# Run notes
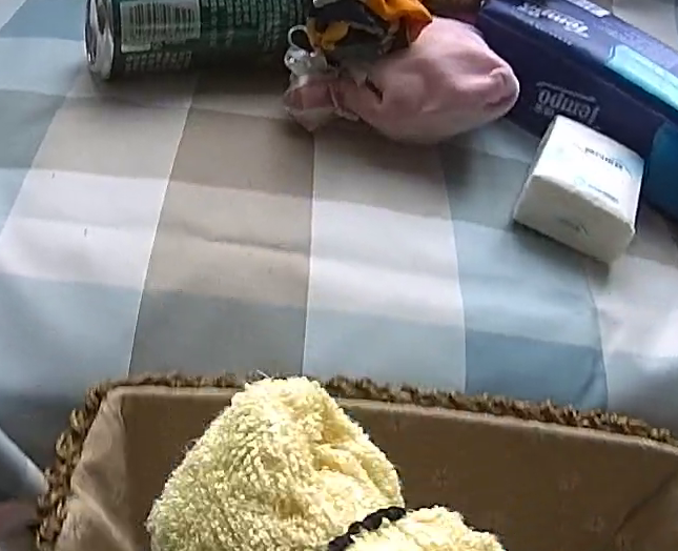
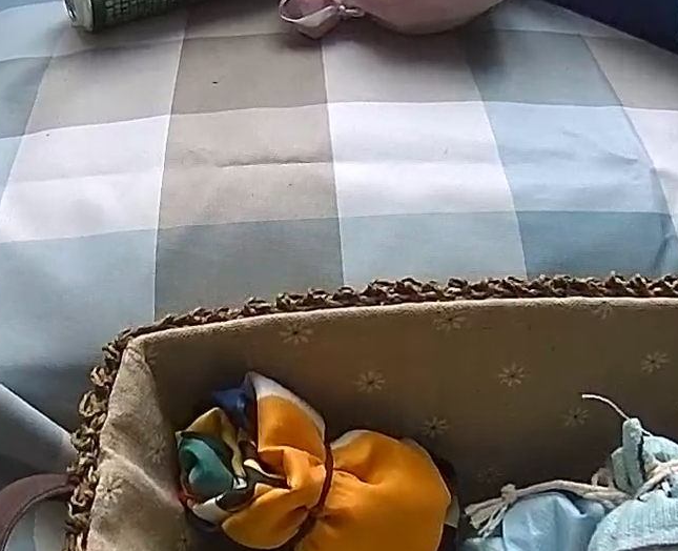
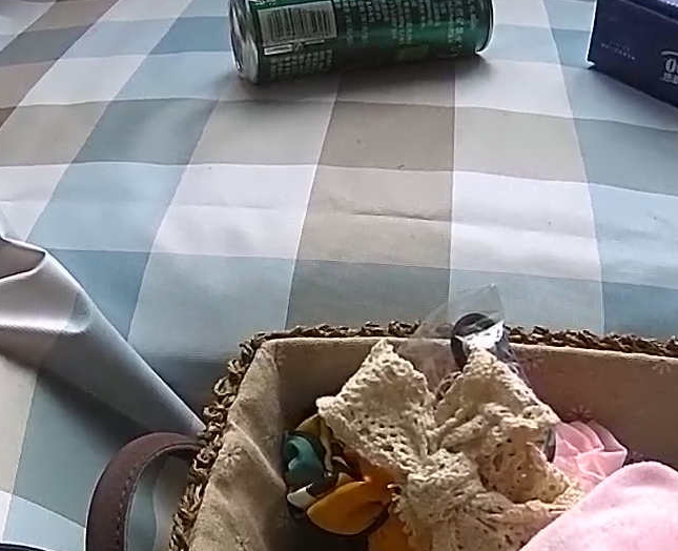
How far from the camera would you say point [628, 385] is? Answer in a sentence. The camera is separated from point [628, 385] by 27.6 centimeters.
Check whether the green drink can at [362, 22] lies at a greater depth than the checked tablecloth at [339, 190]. Yes
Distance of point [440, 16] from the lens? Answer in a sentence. Point [440, 16] is at a depth of 42.9 centimeters.
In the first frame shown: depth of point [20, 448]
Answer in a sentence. Point [20, 448] has a depth from the camera of 26.2 centimeters.
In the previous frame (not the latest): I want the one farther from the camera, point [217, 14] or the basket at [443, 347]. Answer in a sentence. Seen from the camera, of point [217, 14] and the basket at [443, 347] the further one is point [217, 14].
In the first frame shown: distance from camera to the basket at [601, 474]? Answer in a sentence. Looking through the camera, the basket at [601, 474] is about 28.2 centimeters away.
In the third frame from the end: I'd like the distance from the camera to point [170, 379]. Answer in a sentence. In camera coordinates, point [170, 379] has a depth of 25.5 centimeters.
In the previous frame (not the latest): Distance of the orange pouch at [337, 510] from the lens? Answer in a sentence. From where the picture was taken, the orange pouch at [337, 510] is about 22.6 centimeters away.
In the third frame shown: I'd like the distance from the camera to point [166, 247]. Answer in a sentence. The distance between the lens and point [166, 247] is 33.8 centimeters.
